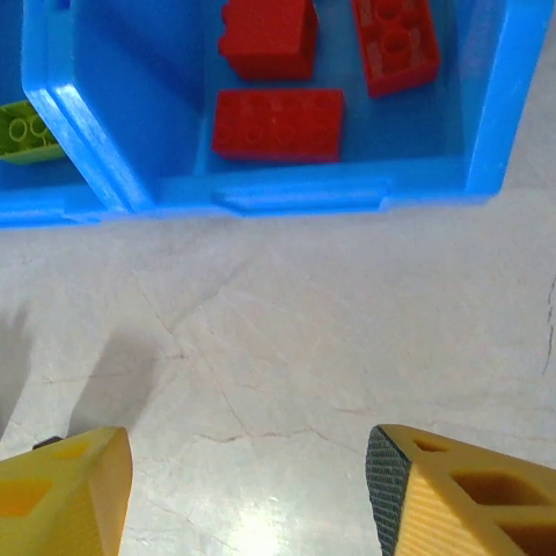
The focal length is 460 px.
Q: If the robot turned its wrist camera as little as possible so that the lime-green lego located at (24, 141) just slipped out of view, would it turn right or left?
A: Right
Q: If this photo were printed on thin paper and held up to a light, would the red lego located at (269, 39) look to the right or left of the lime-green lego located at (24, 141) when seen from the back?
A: Left
